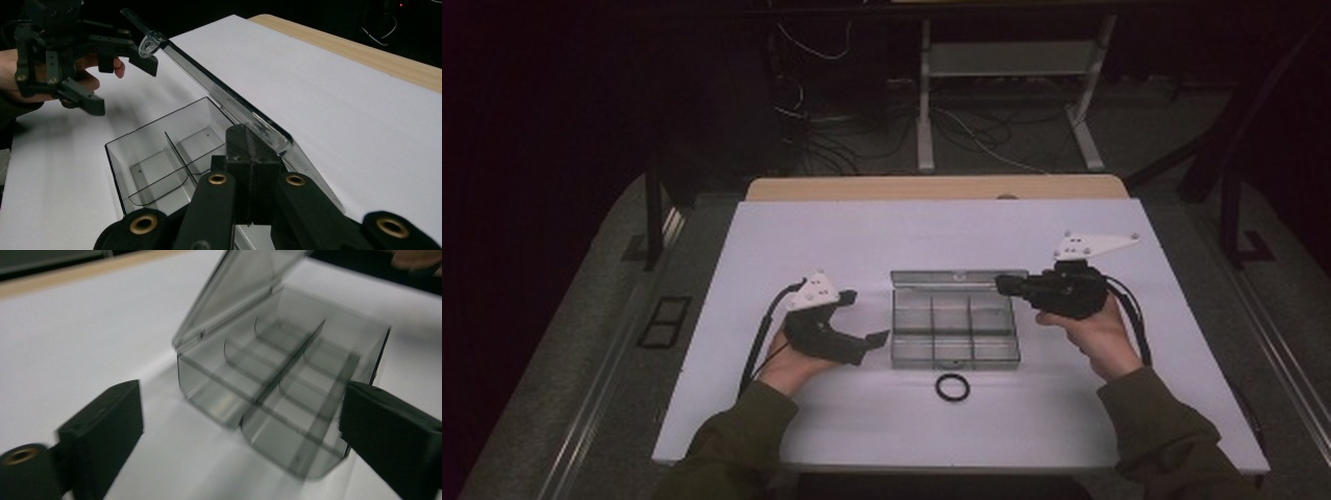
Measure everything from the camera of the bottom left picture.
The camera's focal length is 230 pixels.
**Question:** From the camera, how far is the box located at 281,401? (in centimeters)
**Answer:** Looks like 20.2 cm.

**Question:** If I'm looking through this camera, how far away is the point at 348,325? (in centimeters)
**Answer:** It's 25.1 cm away.

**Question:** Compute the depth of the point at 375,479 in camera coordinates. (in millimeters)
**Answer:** Its depth is about 160 mm.

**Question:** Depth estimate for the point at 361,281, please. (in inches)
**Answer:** Roughly 17.2 in.

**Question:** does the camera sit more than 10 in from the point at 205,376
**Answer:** No

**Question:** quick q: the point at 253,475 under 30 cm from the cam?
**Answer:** Yes

